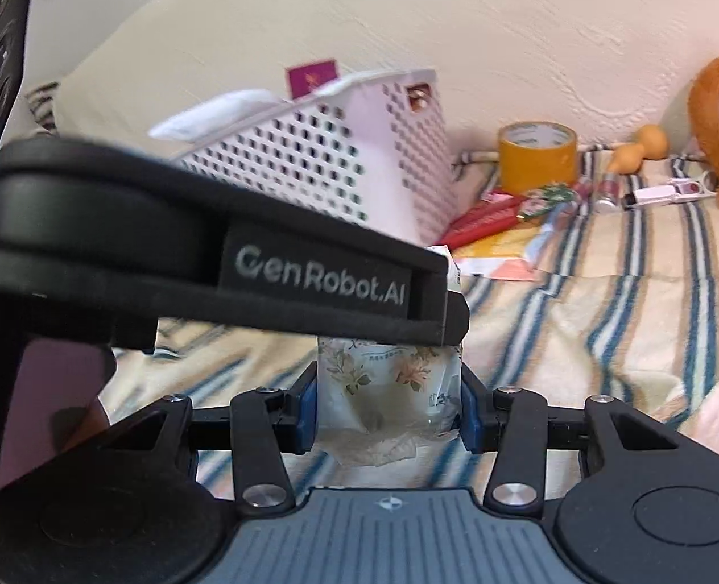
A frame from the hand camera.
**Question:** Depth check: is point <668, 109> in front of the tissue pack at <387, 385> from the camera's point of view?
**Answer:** No.

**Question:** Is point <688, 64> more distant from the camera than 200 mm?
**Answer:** Yes.

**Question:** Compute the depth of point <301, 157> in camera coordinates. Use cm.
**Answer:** The camera is separated from point <301, 157> by 31.2 cm.

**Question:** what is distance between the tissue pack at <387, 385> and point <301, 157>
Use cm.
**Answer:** The direct distance between the tissue pack at <387, 385> and point <301, 157> works out to 24.4 cm.

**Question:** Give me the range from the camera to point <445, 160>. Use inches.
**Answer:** Point <445, 160> appears at a camera distance of 16.8 in.

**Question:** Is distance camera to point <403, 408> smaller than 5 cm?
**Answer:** No.

